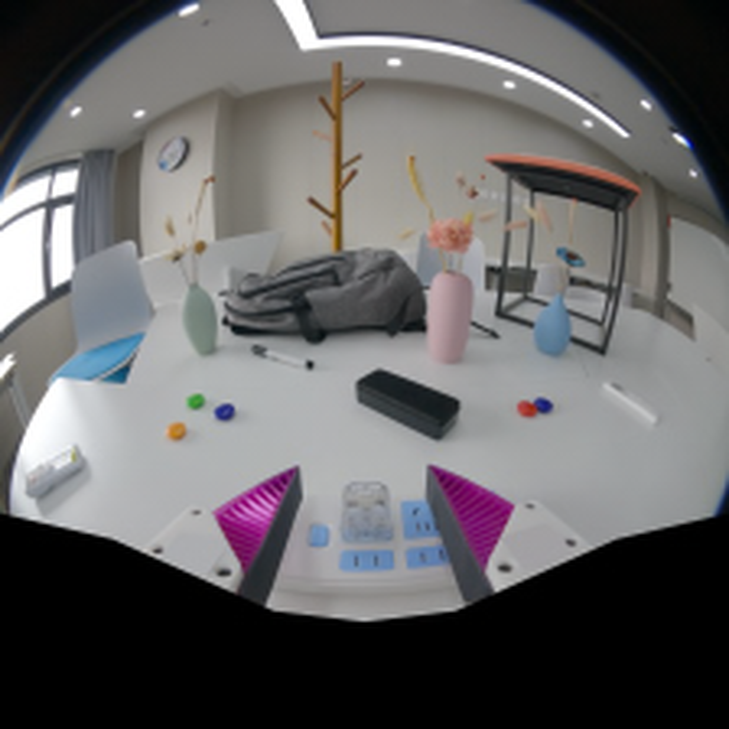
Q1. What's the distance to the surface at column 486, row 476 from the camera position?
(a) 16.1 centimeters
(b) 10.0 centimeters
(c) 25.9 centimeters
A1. (c)

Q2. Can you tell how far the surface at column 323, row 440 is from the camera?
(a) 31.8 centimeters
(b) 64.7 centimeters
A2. (a)

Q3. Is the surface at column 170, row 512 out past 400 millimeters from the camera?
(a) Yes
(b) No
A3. (b)

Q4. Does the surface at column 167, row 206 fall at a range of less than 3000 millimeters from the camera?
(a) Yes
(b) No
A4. (a)

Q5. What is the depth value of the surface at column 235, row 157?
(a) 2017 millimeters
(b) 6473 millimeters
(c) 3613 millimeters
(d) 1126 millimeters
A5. (a)

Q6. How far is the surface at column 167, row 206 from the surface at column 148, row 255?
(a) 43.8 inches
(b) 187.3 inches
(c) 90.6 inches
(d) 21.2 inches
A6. (d)

